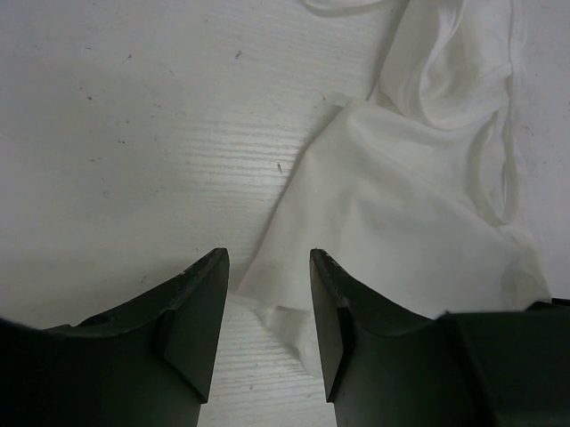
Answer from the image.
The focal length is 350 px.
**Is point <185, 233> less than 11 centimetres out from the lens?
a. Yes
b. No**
b. No

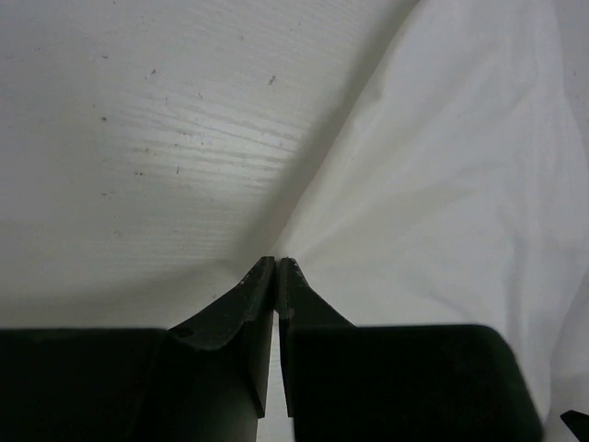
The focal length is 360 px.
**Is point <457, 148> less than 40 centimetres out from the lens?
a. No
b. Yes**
b. Yes

